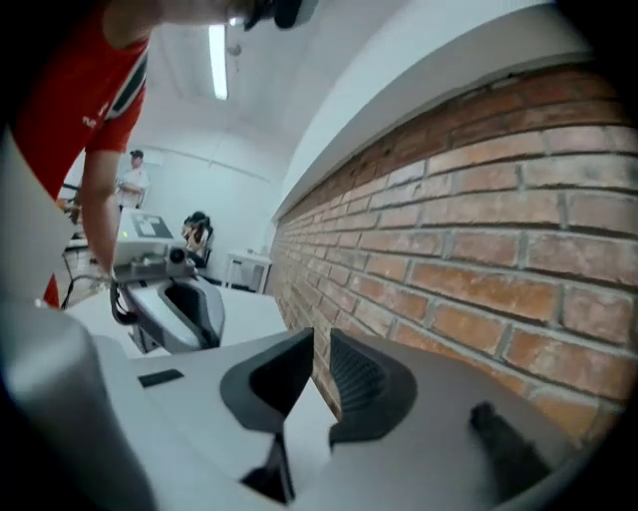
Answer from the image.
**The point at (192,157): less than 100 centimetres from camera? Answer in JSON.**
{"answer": false}

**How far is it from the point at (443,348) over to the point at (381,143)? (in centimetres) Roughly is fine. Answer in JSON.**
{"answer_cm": 61}

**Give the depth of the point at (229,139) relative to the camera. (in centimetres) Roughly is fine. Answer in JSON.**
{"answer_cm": 226}

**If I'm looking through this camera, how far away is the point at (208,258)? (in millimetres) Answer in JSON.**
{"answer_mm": 2361}

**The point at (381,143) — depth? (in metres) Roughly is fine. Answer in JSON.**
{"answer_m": 0.45}

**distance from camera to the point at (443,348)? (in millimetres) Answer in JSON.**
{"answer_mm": 170}

